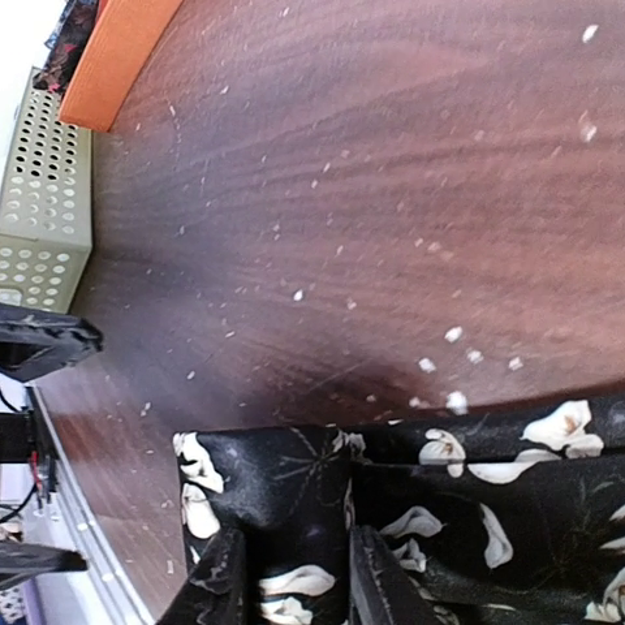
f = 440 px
Does the white perforated basket at pixel (42, 244) appear on the right-hand side relative to the gripper?

no

In this camera frame, is the fabric at pixel (554, 514) above or below where the gripper is pointing, i.e. should it move up or down?

up

Up or down in my own frame, to aim at the white perforated basket at pixel (42, 244)?

up

